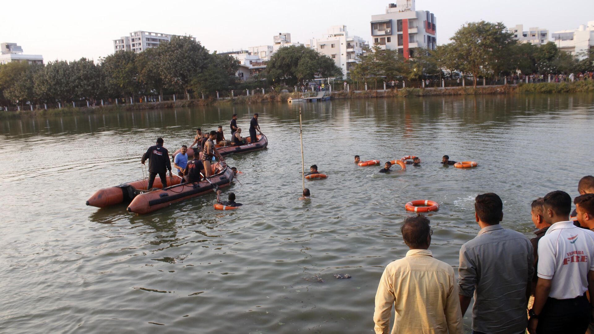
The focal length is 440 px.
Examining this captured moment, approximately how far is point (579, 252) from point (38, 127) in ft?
167

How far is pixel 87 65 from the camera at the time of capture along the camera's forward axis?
70000 mm

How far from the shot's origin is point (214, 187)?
13.7m

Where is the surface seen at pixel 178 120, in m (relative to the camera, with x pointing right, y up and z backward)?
(-11.97, 4.75, -44.59)

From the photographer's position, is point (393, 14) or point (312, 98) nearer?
point (312, 98)

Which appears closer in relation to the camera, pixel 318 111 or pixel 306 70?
pixel 318 111

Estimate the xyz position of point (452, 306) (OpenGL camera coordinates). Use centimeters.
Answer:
(124, -111, -350)

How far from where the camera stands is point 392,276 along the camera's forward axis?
343 cm

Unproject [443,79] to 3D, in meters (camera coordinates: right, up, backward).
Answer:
(20.12, 11.93, -60.25)

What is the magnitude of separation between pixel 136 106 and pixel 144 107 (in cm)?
127

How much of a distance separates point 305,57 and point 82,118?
33813 mm

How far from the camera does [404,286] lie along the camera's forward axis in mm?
3441

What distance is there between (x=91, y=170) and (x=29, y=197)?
13.5 ft

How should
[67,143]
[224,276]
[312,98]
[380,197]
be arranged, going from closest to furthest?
[224,276], [380,197], [67,143], [312,98]

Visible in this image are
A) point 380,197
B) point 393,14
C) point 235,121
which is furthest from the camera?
point 393,14

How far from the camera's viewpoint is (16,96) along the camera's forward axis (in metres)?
68.0

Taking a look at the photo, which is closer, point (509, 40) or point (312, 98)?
point (509, 40)

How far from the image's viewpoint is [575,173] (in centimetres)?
1310

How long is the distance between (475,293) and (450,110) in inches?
1378

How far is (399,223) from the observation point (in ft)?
32.2

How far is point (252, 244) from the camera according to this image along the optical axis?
30.2ft

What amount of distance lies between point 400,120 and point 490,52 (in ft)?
93.6

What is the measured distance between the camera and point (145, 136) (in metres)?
30.7
